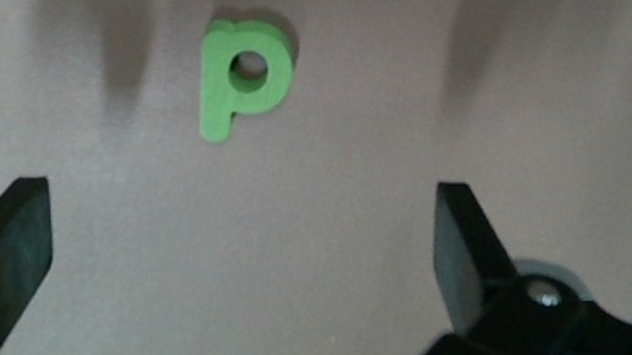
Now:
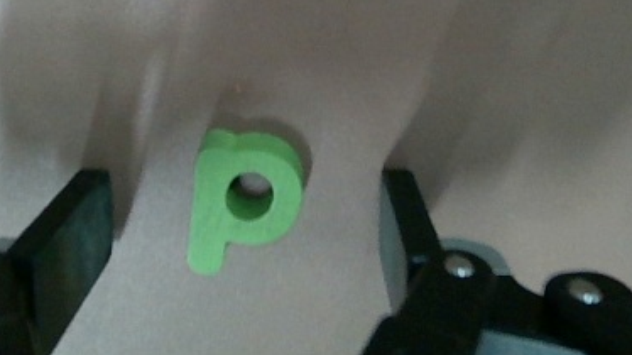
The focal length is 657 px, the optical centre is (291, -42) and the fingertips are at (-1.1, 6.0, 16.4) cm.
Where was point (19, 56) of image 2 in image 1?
out of view
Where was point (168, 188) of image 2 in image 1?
[179, 72]
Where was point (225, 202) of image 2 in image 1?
[228, 77]
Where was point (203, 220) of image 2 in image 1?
[211, 95]
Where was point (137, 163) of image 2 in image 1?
[153, 51]
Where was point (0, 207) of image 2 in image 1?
[40, 98]
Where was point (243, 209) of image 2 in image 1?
[244, 84]
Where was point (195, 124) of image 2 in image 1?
[199, 15]
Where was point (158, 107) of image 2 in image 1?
[168, 3]
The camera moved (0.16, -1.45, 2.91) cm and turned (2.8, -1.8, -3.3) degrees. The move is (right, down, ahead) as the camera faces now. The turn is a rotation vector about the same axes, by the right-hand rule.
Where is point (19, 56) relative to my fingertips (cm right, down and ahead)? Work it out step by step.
Same point in image 1: out of view, so can't triangulate
Depth ≈ 14.4 cm
Right of the camera = (x - centre x) * depth / focal length = (19 - 291) * 14.4 / 657 = -6.0 cm
Down from the camera = (y - centre y) * depth / focal length = (56 - (-42)) * 14.4 / 657 = 2.1 cm
From the fingertips = (right, down, depth) - fingertips = (-6.0, 2.1, 14.4) - (-1.1, 6.0, 16.4) = (-4.9, -3.9, -2.0) cm
If I closed now, would that point be between the fingertips? no
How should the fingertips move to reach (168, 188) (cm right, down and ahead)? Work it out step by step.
Same point in image 1: (179, 72)
Lens distortion: small
Corrected for the turn = (179, 72) rotated by (-2.8, 1.8, 3.3) degrees = (192, 99)
Shift in y = 99 - 188 = -89 px
Pixels from centre = 99 - (-42) = 141 px
Depth = (focal length * move down - pixels from centre * move ahead) / shift = (657 * (-1.45) - 141 * 2.91) / (-89) = (-952.65 - 410.31) / (-89) = -1362.96 / (-89) = 15.3 cm
Right of the camera = (x - centre x) * depth / focal length = (168 - 291) * 15.3 / 657 = -2.9 cm
Down from the camera = (y - centre y) * depth / focal length = (188 - (-42)) * 15.3 / 657 = 5.4 cm
From the fingertips = (right, down, depth) - fingertips = (-2.9, 5.4, 15.3) - (-1.1, 6.0, 16.4) = (-1.8, -0.6, -1.1) cm
If I closed now, would that point be between the fingertips? yes
